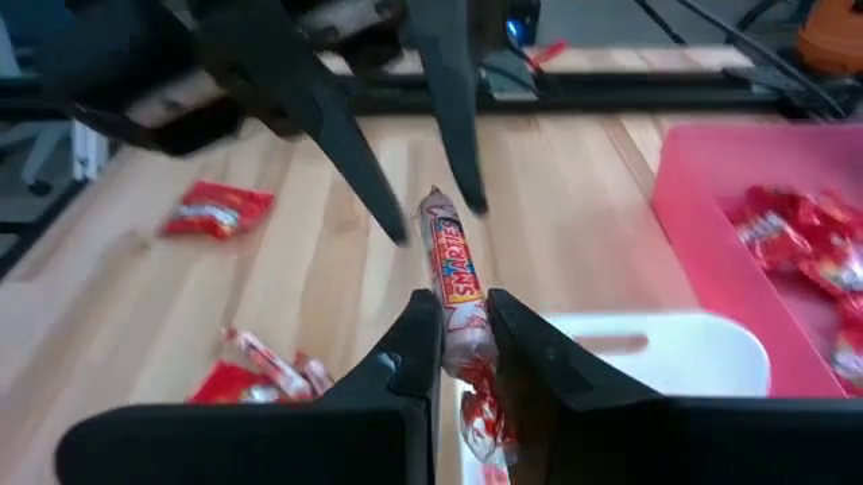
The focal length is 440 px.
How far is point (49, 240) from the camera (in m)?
0.361
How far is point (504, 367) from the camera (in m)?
0.083
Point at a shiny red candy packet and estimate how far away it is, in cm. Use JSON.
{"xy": [220, 209], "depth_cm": 37.4}
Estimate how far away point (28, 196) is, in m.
1.719
